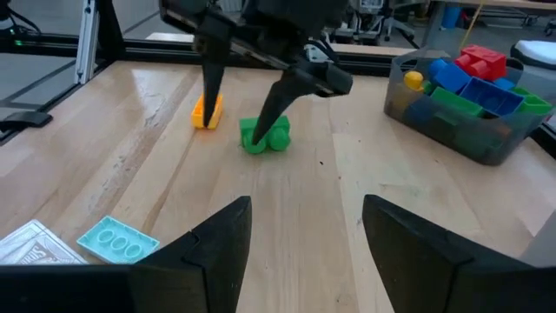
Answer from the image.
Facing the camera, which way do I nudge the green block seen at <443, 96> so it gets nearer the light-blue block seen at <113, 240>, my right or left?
right

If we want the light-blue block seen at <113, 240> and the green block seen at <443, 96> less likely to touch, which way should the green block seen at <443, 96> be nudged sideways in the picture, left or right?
right

